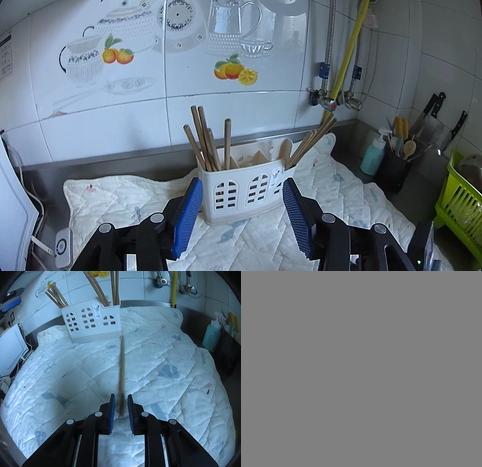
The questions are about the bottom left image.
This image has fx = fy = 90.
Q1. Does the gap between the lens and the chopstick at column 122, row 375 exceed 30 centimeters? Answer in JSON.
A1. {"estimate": false}

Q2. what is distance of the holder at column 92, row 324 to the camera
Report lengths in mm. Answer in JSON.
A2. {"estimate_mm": 247}

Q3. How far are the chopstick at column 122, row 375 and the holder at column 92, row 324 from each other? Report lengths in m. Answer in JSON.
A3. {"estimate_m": 0.195}

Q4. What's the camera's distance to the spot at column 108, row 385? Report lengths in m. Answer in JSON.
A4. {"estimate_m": 0.159}

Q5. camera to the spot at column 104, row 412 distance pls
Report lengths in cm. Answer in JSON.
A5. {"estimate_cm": 7.9}

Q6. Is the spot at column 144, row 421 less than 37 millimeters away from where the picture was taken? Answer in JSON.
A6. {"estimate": false}

